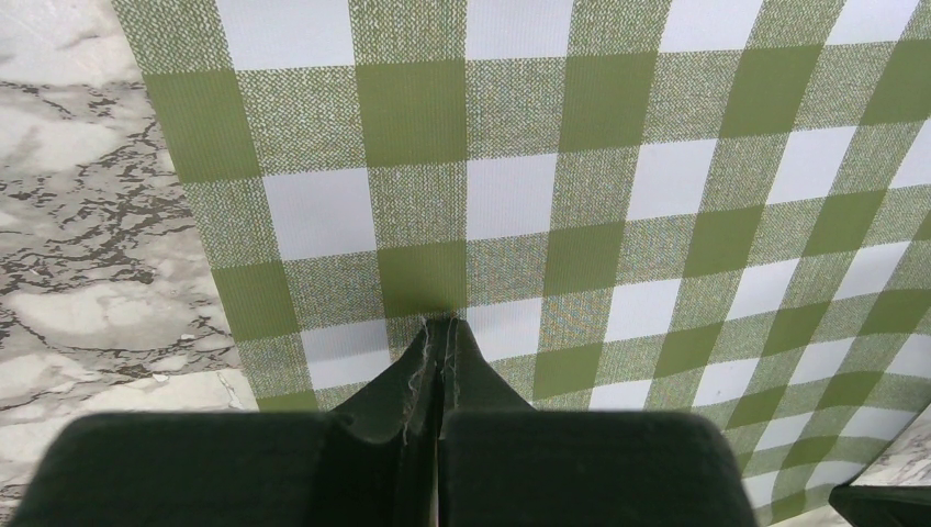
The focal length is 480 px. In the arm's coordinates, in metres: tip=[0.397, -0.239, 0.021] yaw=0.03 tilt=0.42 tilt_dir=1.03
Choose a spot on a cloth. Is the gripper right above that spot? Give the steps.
Cloth: at (618, 176)
Going straight down, the gripper lands at: (445, 325)
Gap right in the picture ≈ 0.051 m
Gap up in the picture ≈ 0.045 m
Picture right, in the arm's axes = (cos(yaw), sin(yaw)) = (cos(0.03), sin(0.03)) = (1.000, 0.030)
Picture up, in the arm's axes = (-sin(yaw), cos(yaw)) = (-0.030, 1.000)
Move = gap right × picture right + gap up × picture up = 0.051 × (1.000, 0.030) + 0.045 × (-0.030, 1.000) = (0.050, 0.047) m
Goal = tip + move = (0.397, -0.239) + (0.050, 0.047) = (0.447, -0.192) m
Length of the move = √(0.050² + 0.047²) = 0.069 m
Lined up (within 0.02 m)? 0.069 ≥ 0.02, so no
